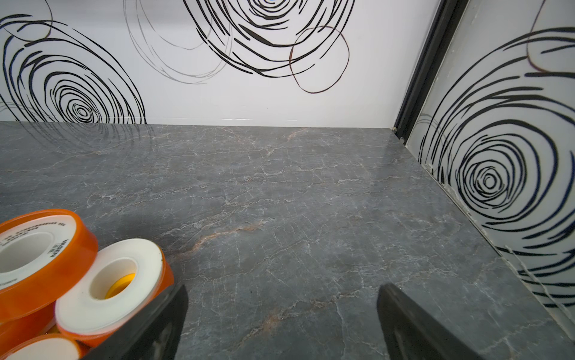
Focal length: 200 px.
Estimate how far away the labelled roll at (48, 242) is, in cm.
15.8
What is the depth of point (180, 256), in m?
0.22
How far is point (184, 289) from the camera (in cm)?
9.6
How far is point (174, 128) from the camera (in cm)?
44.7
